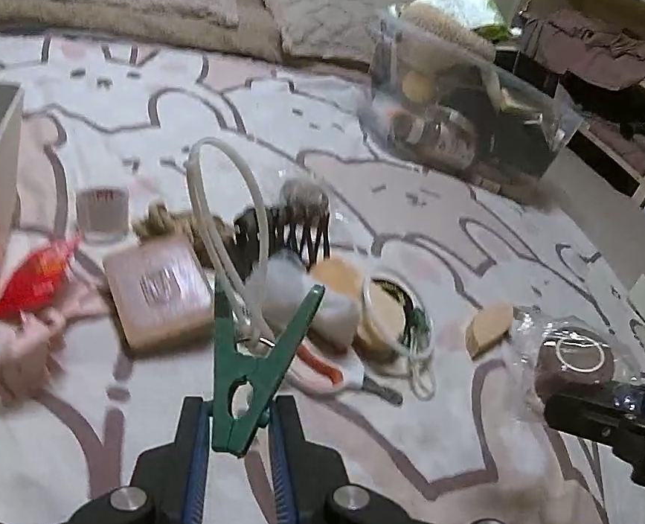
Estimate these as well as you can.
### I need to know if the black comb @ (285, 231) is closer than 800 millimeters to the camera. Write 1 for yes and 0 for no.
1

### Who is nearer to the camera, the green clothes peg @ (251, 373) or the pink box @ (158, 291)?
I'd say the green clothes peg.

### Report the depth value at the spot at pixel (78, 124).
Somewhere near 464 millimeters.

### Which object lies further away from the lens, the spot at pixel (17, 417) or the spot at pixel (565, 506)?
the spot at pixel (565, 506)

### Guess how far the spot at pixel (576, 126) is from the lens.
About 710 millimeters from the camera.

